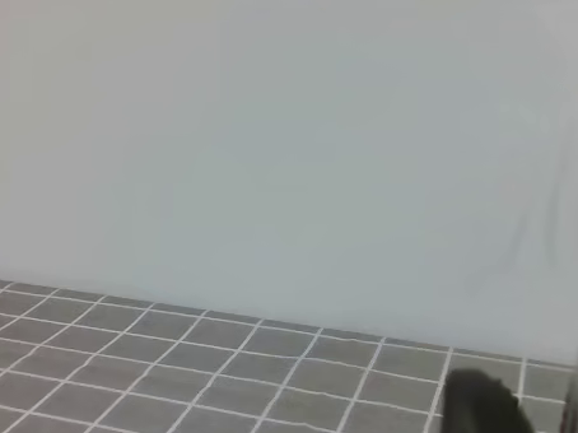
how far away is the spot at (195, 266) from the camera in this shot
The camera is 0.623 meters from the spot at (195, 266).
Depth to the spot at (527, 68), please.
Looks like 0.487 meters.
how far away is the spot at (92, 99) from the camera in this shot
Somewhere near 0.599 meters.
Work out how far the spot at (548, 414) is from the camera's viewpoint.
Somewhere near 0.482 meters.
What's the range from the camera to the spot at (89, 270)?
Looks like 0.661 meters.
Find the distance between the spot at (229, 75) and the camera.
About 0.553 meters from the camera.
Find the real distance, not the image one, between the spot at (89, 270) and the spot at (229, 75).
0.224 meters or so.
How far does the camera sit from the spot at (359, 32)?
The depth is 0.512 meters.
